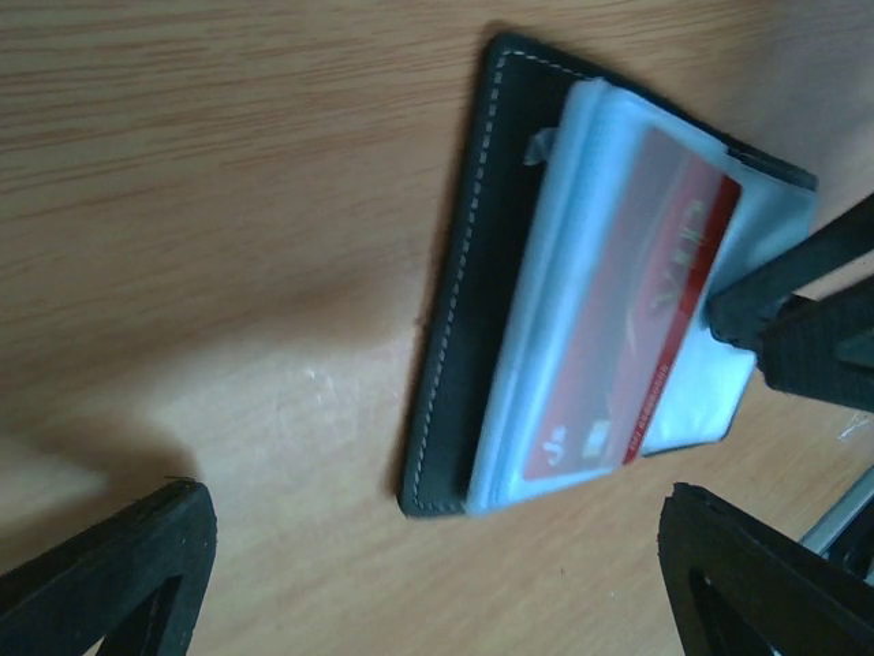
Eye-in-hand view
### To grab the red credit card near (675,208), should the gripper head right or left in the camera's view?
right

### After a left-right mirror of this image, would the red credit card near (675,208) sit in the left or right half?
left

